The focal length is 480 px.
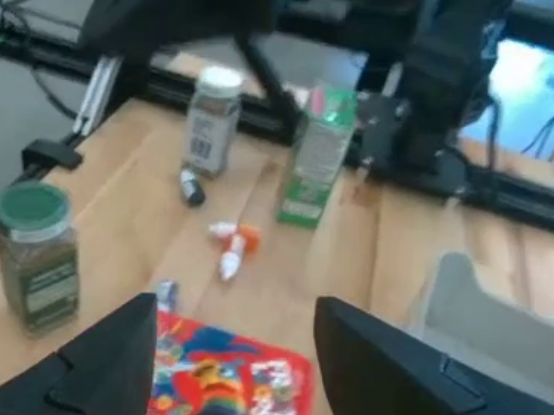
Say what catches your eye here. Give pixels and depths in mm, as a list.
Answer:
- green packet (324,130): 426 mm
- green-lidded oregano jar (39,250): 273 mm
- red cereal packet (226,390): 288 mm

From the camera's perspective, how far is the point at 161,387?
275mm

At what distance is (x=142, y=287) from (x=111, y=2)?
264 mm

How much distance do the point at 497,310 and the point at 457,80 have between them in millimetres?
235

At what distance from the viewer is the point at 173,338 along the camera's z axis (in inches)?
11.96

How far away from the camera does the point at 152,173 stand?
50.5 centimetres

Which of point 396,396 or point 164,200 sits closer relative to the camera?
point 396,396

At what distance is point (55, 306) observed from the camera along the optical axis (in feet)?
1.028

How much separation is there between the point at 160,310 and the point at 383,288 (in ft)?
0.735

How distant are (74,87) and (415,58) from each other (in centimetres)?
41.4

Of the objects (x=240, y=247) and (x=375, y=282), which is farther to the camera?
(x=375, y=282)

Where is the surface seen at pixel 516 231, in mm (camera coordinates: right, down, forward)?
(267, 28, 590)

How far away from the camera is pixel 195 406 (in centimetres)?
27.3

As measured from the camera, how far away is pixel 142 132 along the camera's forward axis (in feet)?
1.846

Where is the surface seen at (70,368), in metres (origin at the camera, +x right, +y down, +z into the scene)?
(-0.030, 0.023, 0.064)

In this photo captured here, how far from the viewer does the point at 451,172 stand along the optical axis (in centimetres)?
60.5

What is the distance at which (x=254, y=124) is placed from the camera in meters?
0.607

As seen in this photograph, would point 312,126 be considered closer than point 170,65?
Yes
